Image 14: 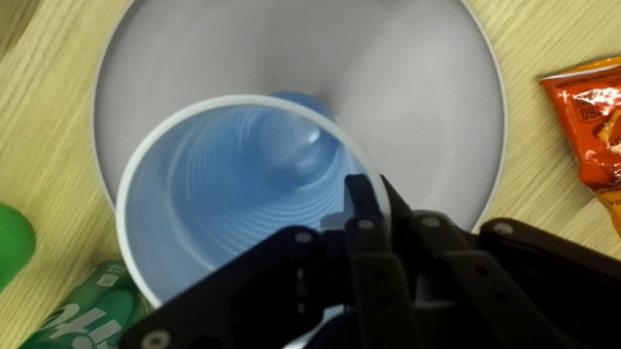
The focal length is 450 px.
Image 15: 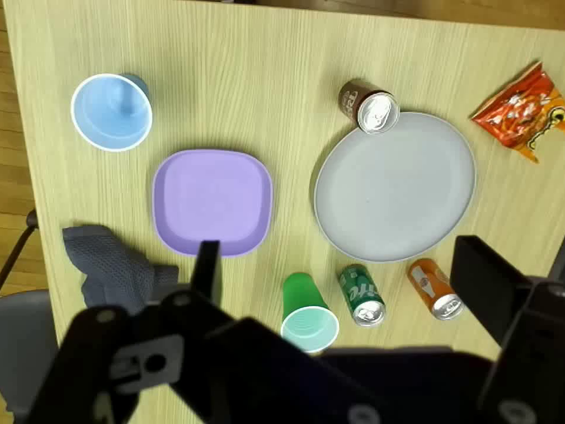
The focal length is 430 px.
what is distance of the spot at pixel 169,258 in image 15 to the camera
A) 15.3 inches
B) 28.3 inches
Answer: B)
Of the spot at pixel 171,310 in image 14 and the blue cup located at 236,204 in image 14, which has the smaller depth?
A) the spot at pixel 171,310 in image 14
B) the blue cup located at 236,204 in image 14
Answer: A)
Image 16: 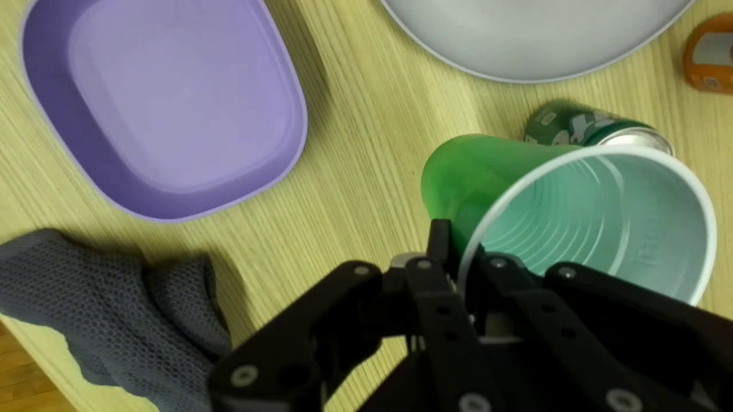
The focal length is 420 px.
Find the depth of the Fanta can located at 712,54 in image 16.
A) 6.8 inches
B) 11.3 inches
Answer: B)
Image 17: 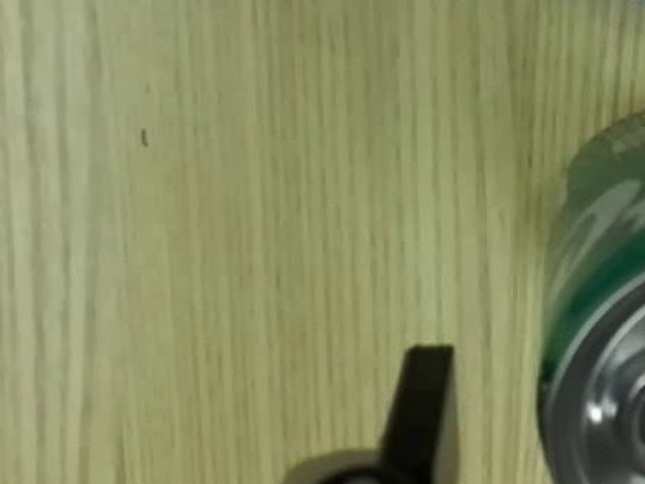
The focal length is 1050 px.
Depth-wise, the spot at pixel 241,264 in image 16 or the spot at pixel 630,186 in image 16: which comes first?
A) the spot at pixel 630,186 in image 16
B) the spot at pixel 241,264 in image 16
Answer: A)
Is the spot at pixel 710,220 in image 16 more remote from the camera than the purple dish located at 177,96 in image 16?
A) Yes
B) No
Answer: B)
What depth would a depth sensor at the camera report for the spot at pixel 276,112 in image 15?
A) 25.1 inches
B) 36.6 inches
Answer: A)
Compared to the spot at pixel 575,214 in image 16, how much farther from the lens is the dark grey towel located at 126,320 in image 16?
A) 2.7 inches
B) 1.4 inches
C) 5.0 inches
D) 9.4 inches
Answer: C)
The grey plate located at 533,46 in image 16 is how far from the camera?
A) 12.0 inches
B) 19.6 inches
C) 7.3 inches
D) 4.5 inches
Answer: A)
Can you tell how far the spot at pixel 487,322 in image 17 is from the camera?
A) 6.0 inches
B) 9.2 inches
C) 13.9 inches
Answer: B)
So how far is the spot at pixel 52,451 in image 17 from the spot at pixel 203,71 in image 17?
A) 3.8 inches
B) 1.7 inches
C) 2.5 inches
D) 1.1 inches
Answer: A)
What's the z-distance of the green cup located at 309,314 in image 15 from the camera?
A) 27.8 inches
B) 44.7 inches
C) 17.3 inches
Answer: A)
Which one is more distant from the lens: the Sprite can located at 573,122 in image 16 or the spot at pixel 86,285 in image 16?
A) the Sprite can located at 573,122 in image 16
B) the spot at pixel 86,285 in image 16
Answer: B)
